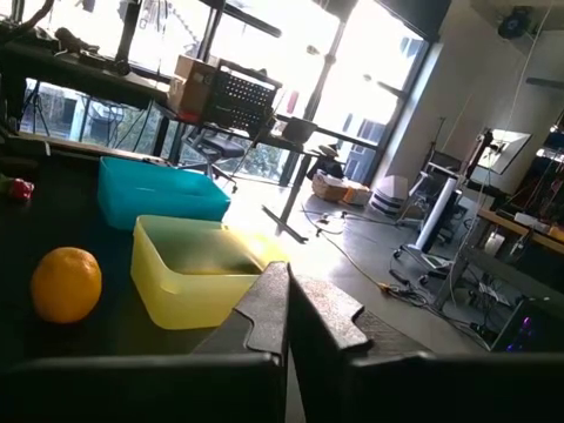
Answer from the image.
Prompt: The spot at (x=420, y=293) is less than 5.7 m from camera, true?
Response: Yep.

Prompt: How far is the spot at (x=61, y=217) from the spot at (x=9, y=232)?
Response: Close to 0.08 m.

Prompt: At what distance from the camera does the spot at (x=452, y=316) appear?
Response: 2.92 m, roughly.

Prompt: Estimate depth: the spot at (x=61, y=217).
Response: I'd estimate 0.48 m.

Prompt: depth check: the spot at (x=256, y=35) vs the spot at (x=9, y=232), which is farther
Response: That's the spot at (x=256, y=35).

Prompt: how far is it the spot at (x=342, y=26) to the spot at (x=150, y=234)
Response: Around 3.98 m, point to point.

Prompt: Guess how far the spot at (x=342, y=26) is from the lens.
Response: It's about 3.86 m away.

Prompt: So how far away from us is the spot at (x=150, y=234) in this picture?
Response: I'd estimate 0.43 m.

